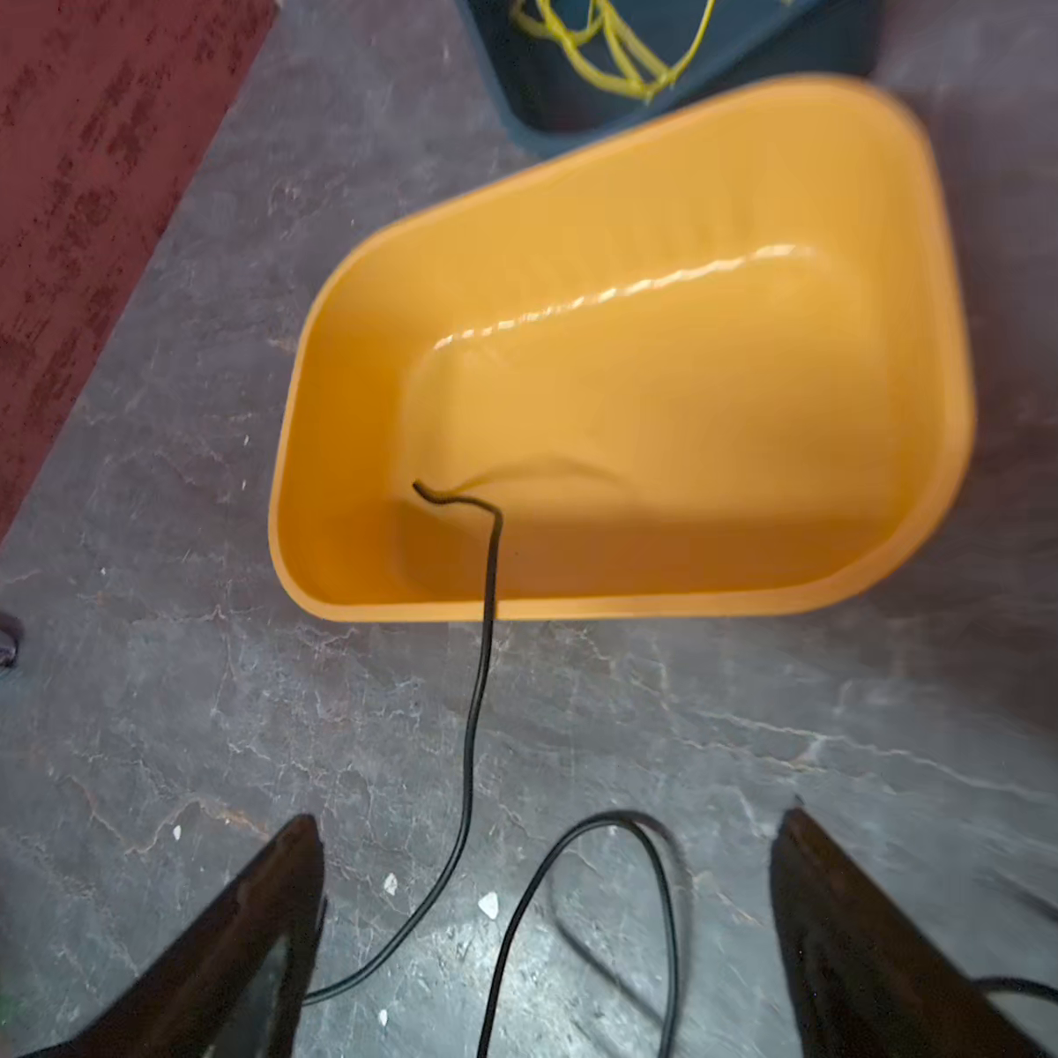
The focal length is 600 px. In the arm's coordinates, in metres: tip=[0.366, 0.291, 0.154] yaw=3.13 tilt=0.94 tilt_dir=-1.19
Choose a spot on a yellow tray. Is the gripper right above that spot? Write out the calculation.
Yellow tray: pixel (617, 205)
Where the gripper would land: (711, 807)
Gap right in the image ≈ -0.002 m
Gap up in the image ≈ 0.209 m
Image right, in the arm's axes = (cos(yaw), sin(yaw)) = (cos(3.13), sin(3.13)) = (-1.000, 0.012)
Image up, in the arm's axes = (-sin(yaw), cos(yaw)) = (-0.012, -1.000)
Move = gap right · image right + gap up · image up = -0.002 · (-1.000, 0.012) + 0.209 · (-0.012, -1.000) = (-0.001, -0.209) m
Target = tip + move = (0.366, 0.291) + (-0.001, -0.209) = (0.365, 0.082) m
Length of the move = √((-0.001)² + (-0.209)²) = 0.209 m
Lined up (within 0.02 m)? 0.209 ≥ 0.02, so no
